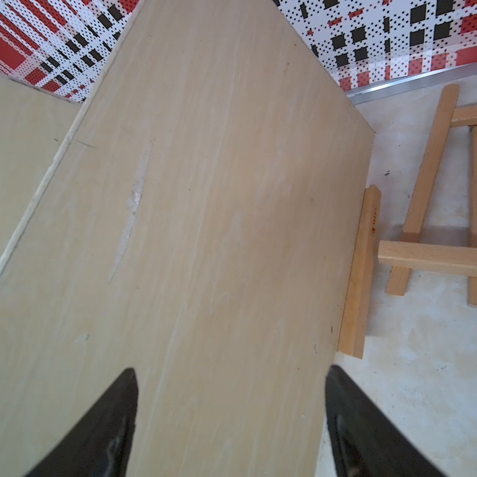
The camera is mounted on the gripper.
- From the fingertips, how far forward (along the gripper axis) is the small wooden easel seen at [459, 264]?
- ~167 mm.
- Which way is the small wooden easel, left or right of the gripper jaws?
- Right.
